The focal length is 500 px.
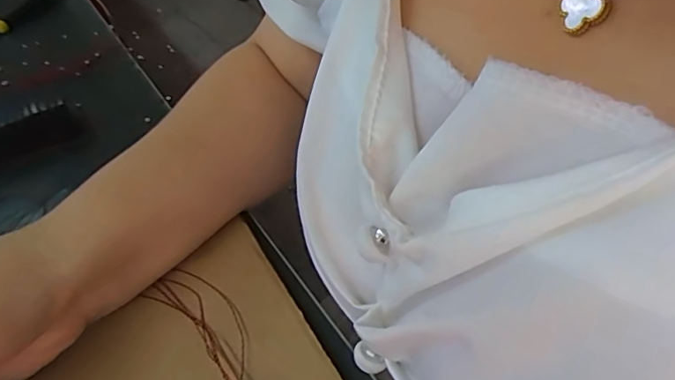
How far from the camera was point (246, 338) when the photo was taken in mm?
238

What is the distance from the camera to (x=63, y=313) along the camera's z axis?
0.222 metres

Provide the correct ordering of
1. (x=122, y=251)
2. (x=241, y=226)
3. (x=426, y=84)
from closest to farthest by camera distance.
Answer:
(x=426, y=84) < (x=122, y=251) < (x=241, y=226)

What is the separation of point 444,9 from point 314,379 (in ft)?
0.521

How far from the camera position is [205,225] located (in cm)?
28.3

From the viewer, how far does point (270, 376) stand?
221mm

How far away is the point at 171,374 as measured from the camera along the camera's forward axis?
0.236 m

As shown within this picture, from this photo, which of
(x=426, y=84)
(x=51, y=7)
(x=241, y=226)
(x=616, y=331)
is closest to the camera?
(x=616, y=331)

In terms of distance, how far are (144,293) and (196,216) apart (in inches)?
1.79

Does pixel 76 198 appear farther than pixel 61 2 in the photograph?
No

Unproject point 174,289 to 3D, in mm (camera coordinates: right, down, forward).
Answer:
(-83, 51, 269)

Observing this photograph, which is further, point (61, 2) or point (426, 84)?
point (61, 2)

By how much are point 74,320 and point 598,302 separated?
0.216 m

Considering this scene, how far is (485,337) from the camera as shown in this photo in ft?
0.359

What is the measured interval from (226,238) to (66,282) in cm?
9.6

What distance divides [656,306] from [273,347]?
7.02 inches

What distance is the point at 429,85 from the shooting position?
0.155 m

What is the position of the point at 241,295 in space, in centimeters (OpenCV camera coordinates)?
(-4.7, 5.3, 26.2)

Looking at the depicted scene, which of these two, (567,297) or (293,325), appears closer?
(567,297)

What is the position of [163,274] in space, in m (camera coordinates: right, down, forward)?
(-0.089, 0.044, 0.273)

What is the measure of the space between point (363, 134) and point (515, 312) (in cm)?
6.7

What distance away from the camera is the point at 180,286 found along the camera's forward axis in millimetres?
271

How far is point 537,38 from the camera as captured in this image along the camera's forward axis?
14.0cm
